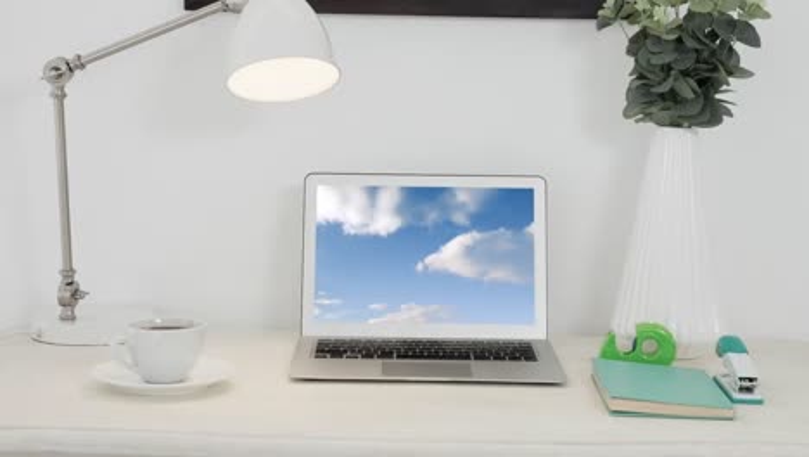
range the white coffee cup at (161, 348) to the laptop at (426, 281): 0.41 meters
range the teal notebook at (659, 390) to the textured vase at (669, 251): 0.26 meters
range the laptop keyboard at (426, 350) to the saucer at (139, 386): 0.39 meters
physical length of the saucer: 0.16 meters
the white coffee cup or the laptop farther away: the laptop
the textured vase at (669, 251) camera range: 1.83 meters
length (the textured vase at (669, 251)): 0.29 meters
